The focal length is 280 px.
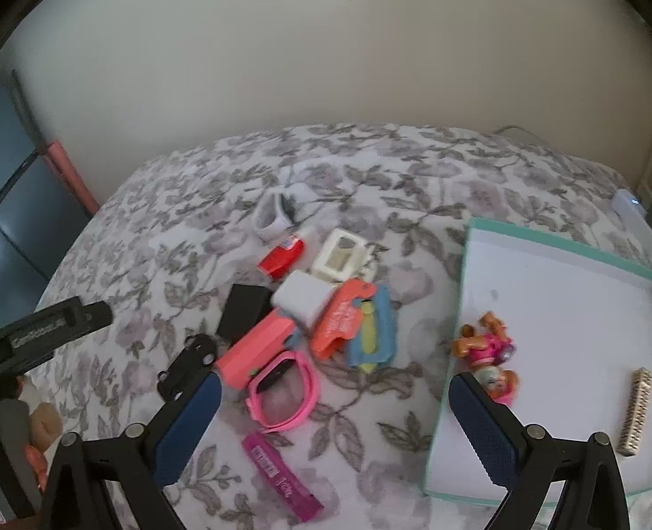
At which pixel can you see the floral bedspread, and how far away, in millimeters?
(373, 191), 331 millimeters

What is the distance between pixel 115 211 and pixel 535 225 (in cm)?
85.0

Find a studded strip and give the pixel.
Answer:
(637, 410)

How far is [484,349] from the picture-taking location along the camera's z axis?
0.513 feet

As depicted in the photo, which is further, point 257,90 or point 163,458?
point 257,90

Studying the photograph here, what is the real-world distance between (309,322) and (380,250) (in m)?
0.107

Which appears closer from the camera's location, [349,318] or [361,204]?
[349,318]

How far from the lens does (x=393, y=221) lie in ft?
0.915

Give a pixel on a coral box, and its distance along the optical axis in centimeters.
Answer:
(256, 350), 19.0 centimeters

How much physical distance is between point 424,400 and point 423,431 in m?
0.024

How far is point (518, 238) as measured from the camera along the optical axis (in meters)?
0.220

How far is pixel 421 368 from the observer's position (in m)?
0.190

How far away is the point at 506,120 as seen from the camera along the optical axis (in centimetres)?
37.6

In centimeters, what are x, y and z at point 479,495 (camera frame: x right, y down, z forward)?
(10.6, 15.4, 11.5)

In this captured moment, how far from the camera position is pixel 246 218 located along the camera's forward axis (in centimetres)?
35.5

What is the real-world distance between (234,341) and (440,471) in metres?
0.194

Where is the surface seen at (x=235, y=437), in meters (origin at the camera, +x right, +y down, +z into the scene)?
(-0.075, 0.138, 0.183)

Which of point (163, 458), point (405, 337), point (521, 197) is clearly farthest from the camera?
point (521, 197)

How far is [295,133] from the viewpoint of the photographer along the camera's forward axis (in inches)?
19.69

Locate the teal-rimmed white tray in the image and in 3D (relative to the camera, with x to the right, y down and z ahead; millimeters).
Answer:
(565, 245), at (236, -27, 196)

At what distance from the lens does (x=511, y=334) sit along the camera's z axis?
183 mm

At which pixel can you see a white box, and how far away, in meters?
(303, 301), 0.221 meters

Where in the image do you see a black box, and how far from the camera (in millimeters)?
[243, 307], 228 millimeters
